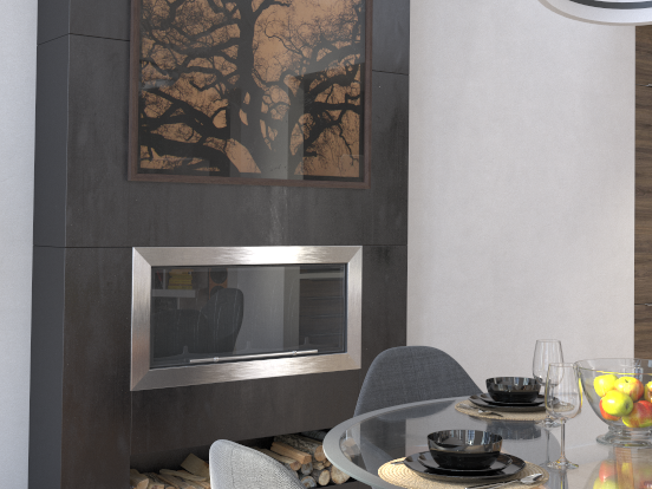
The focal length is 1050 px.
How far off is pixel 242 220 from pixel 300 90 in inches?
22.5

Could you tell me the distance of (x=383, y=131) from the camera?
14.5 feet

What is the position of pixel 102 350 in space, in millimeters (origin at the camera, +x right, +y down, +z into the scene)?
(-776, 366, 3739)

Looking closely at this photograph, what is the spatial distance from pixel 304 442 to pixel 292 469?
0.53 feet

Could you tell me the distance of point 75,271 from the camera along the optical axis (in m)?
3.68

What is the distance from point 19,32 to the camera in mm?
3864

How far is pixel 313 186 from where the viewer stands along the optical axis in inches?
165

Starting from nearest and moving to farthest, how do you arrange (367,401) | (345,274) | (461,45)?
(367,401), (345,274), (461,45)

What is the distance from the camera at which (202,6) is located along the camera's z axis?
3.90m

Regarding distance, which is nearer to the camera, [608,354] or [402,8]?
[402,8]

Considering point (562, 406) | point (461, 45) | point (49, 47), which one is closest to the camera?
point (562, 406)

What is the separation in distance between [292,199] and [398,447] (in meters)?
1.83

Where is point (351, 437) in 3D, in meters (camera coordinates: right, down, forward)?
(0.06, 0.47, 2.59)

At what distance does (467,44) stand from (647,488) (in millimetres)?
3346

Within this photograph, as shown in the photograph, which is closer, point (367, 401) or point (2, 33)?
point (367, 401)

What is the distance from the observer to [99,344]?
12.2ft

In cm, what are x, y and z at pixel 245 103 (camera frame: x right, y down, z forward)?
(-31, -54, 401)

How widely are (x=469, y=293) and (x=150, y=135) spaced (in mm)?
1989

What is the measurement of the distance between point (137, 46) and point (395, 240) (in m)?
1.38

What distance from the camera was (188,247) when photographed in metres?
3.91

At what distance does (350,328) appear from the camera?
14.2ft

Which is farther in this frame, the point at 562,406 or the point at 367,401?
the point at 367,401

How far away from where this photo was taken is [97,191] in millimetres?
3711
